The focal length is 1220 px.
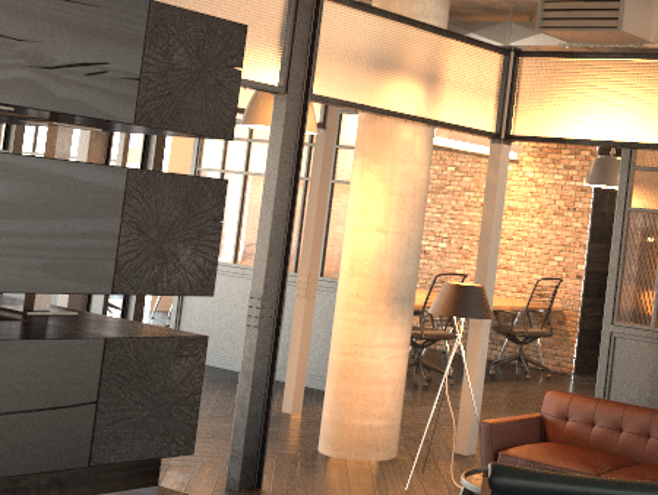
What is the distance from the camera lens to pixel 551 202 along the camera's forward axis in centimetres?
1351

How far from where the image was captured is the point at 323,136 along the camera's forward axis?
9.27 meters

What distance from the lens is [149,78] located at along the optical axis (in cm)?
293

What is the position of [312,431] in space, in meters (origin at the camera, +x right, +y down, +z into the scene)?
(-0.08, 1.26, 8.68)

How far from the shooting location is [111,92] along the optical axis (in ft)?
9.39

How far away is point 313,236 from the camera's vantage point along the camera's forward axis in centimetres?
929

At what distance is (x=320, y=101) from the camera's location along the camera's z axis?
6.89 metres

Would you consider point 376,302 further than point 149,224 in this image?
Yes

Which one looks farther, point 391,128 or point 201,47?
point 391,128

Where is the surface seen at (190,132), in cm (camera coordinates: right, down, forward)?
(-32, -28, 303)

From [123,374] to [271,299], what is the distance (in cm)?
387

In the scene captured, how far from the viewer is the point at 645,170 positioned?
8554 millimetres

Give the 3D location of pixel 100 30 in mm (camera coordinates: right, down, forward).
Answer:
(-488, -480, 2820)

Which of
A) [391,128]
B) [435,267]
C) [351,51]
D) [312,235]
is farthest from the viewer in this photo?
[435,267]

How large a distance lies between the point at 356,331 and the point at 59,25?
17.0 feet

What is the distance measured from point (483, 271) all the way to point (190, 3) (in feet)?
9.57

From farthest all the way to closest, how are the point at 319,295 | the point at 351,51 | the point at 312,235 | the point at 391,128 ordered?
the point at 319,295, the point at 312,235, the point at 391,128, the point at 351,51

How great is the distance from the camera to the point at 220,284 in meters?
11.6

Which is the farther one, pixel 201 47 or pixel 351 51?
pixel 351 51

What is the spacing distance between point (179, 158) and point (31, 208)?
13.6 metres

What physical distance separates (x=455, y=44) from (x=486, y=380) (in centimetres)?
520

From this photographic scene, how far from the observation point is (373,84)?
724cm

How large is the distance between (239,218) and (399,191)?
3.90 meters
